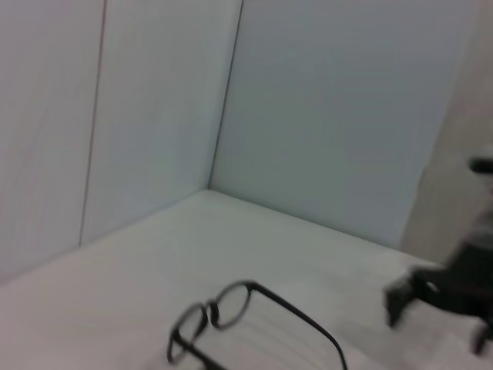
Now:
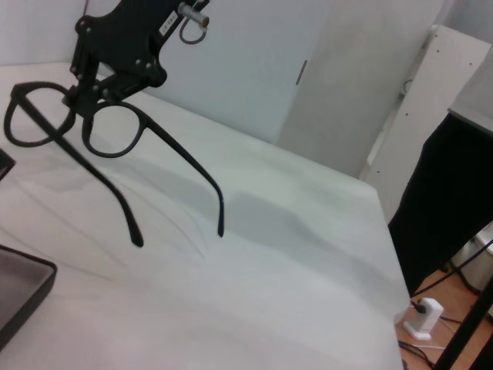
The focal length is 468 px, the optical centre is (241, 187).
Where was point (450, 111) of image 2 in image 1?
out of view
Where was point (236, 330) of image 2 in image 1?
out of view
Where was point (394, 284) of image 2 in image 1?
out of view
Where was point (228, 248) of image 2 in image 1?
out of view
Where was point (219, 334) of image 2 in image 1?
out of view
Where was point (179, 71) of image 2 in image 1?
[301, 187]
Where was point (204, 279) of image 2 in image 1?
out of view
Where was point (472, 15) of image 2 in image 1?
out of view
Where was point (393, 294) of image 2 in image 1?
out of view
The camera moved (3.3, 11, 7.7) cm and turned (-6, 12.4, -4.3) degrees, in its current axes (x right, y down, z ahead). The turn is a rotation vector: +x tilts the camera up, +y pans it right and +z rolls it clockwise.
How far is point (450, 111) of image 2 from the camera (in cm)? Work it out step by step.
Same point in image 1: out of view, so can't triangulate
Estimated depth ≈ 96.7 cm
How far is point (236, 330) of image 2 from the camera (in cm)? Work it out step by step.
Same point in image 1: out of view, so can't triangulate
Estimated depth ≈ 31.9 cm
